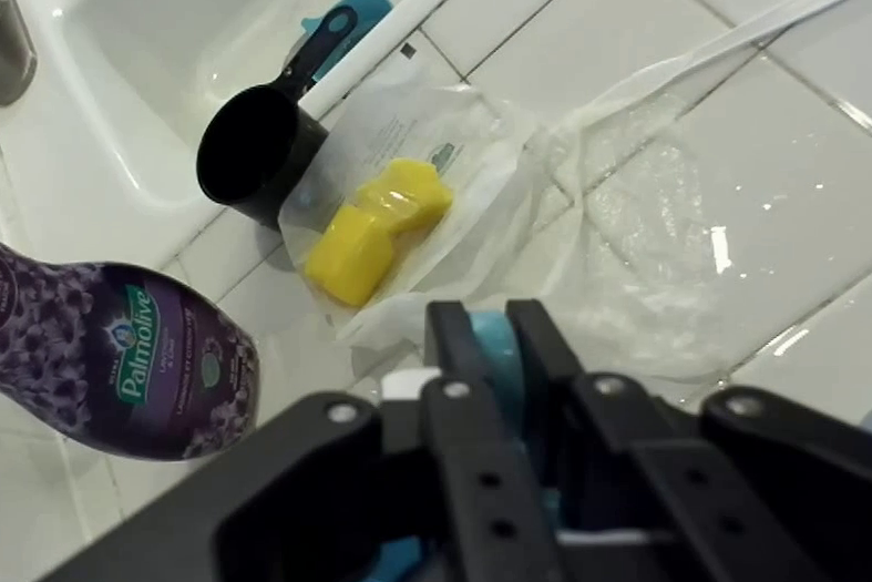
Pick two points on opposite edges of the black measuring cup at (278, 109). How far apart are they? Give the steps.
Actual size: about 13.2 cm
Edge pixels: (226, 206), (333, 9)
Apparent size = sqrt((333 - 226)^2 + (206 - 9)^2) = 224 px
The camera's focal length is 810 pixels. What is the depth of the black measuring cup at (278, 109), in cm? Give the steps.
Depth = focal length * actual size / apparent size = 810 * 13.2 / 224 = 47.7 cm
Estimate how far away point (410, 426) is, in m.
0.127
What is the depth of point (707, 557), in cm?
8.4
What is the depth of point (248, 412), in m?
0.477
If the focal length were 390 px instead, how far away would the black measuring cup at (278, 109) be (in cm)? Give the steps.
Depth = focal length * actual size / apparent size = 390 * 13.2 / 224 = 23.0 cm
